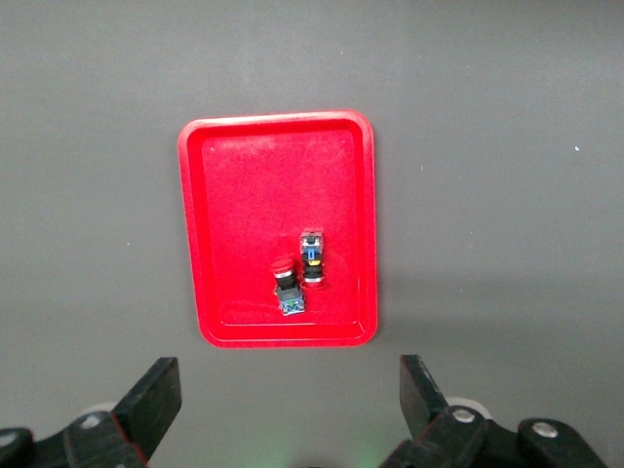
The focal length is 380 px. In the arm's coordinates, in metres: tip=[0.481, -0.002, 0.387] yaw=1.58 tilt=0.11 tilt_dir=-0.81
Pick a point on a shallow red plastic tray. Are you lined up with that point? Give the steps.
Shallow red plastic tray: at (265, 177)
Where the gripper would land: (329, 236)
Gap right in the picture ≈ -0.091 m
Gap up in the picture ≈ 0.087 m
Picture right, in the arm's axes = (cos(yaw), sin(yaw)) = (cos(1.58), sin(1.58)) = (-0.009, 1.000)
Picture up, in the arm's axes = (-sin(yaw), cos(yaw)) = (-1.000, -0.009)
Move = gap right · picture right + gap up · picture up = -0.091 · (-0.009, 1.000) + 0.087 · (-1.000, -0.009) = (-0.086, -0.092) m
New position = tip + move = (0.481, -0.002) + (-0.086, -0.092) = (0.395, -0.094) m
Length of the move = √((-0.086)² + (-0.092)²) = 0.126 m
Lined up (within 0.02 m)? 0.126 ≥ 0.02, so no
